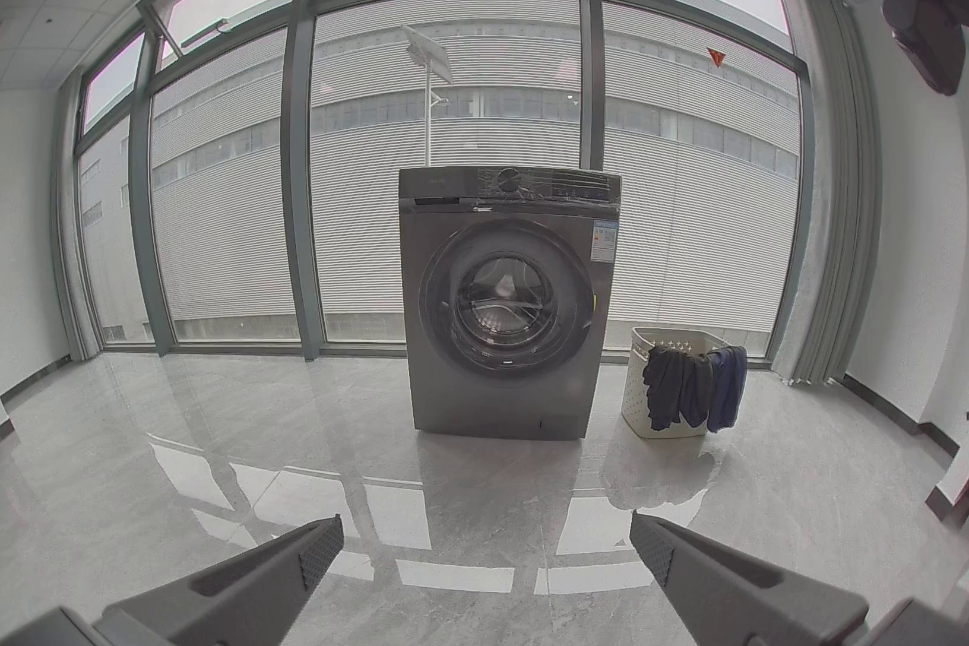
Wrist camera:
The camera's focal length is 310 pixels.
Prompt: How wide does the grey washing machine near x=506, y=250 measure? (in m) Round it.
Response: 0.57 meters

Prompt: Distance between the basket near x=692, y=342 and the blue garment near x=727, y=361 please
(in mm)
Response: 268 millimeters

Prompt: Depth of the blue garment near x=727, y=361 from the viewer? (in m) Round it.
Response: 0.85 meters

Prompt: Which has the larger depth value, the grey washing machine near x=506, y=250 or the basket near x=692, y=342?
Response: The basket

